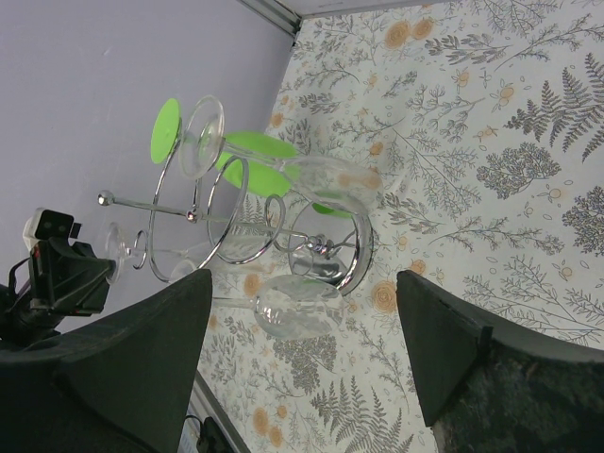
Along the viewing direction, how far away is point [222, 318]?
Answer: Roughly 70.7 centimeters.
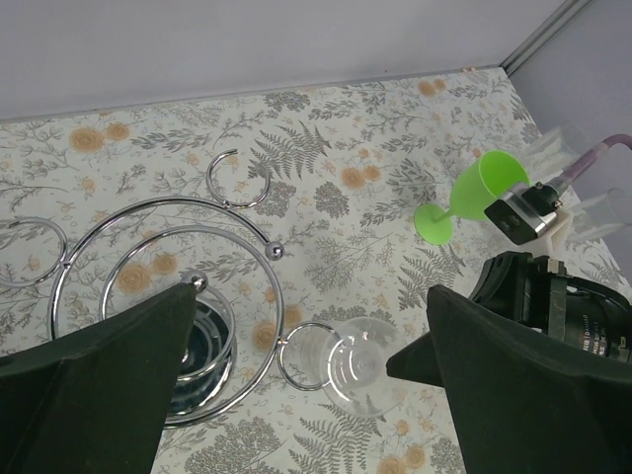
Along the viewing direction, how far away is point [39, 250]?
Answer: Roughly 44.9 centimeters.
